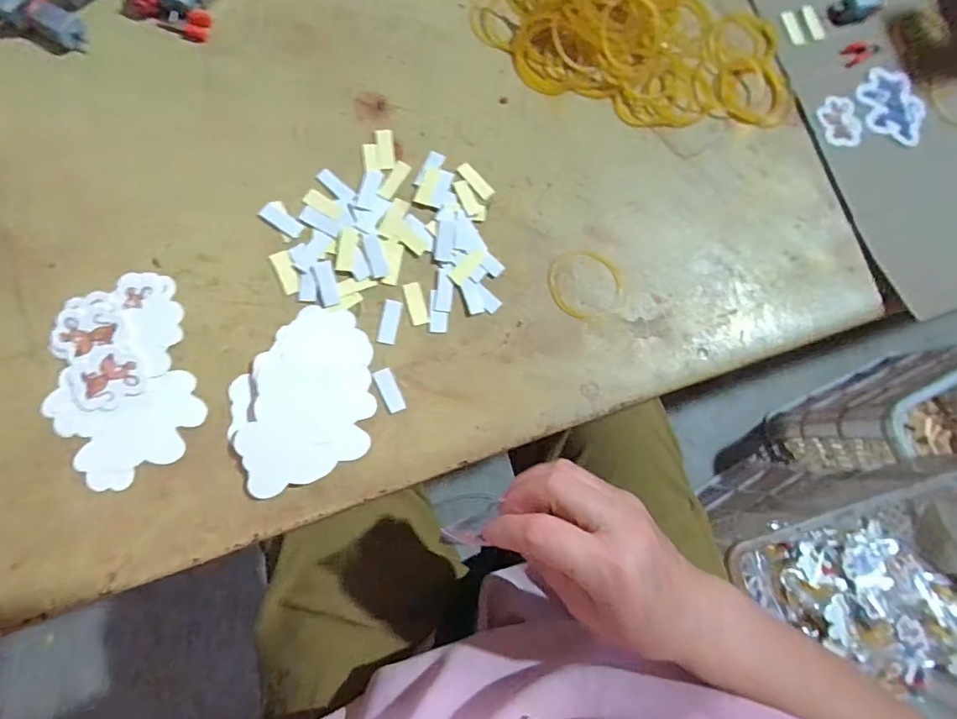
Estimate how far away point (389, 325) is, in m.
0.311
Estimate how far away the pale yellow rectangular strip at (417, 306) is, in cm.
31.7
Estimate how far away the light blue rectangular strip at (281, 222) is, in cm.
31.5
